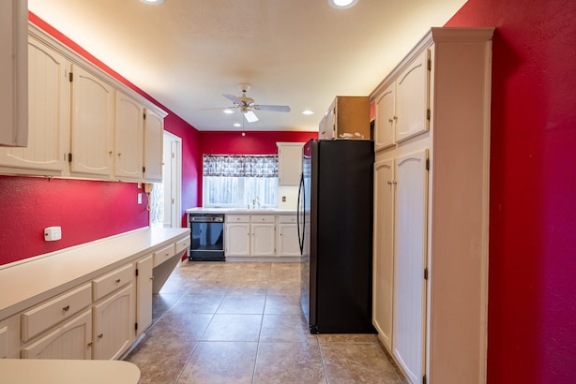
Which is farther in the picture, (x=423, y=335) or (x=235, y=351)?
(x=235, y=351)

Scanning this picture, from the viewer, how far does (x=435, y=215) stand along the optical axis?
56.5 inches

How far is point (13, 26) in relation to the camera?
56 centimetres

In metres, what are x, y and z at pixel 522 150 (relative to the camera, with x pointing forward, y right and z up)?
(1.24, 1.08, 0.19)

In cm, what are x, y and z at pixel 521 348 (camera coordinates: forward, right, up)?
(125, 109, -73)

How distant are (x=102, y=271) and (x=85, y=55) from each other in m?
1.88

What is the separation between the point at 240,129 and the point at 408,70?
3.95 meters

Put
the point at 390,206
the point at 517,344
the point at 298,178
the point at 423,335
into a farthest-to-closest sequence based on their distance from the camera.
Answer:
the point at 298,178, the point at 390,206, the point at 423,335, the point at 517,344

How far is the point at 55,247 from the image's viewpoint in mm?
1931

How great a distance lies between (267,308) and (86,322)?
1.78 meters

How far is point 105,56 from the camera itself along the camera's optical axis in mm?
2368

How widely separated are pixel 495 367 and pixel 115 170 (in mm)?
2872

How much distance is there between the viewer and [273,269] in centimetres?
440

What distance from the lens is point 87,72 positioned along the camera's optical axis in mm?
1859

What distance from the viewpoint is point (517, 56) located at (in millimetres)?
1270

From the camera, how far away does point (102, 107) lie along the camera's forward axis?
204 centimetres

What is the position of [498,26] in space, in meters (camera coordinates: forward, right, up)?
(1.40, 1.10, 0.86)

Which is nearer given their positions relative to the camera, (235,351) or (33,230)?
(33,230)

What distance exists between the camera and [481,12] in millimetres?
1543

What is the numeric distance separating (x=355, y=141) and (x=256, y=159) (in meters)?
3.20

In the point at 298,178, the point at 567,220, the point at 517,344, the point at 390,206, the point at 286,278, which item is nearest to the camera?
the point at 567,220

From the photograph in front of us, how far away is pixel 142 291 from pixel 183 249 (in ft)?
2.89

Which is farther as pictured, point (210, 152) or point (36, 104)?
point (210, 152)
